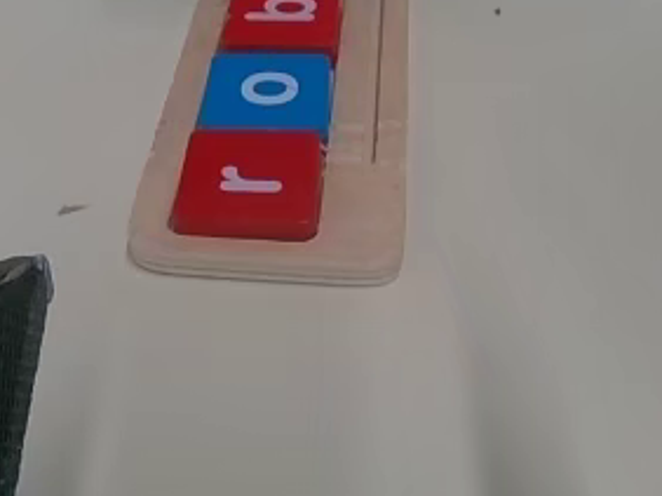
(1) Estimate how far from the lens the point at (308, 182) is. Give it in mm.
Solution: 199
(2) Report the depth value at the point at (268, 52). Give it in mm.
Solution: 231
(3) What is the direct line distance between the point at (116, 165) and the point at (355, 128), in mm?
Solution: 56
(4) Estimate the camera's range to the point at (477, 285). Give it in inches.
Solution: 7.4
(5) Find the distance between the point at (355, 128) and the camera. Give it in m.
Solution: 0.217
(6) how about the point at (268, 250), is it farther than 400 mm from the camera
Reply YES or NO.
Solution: NO.
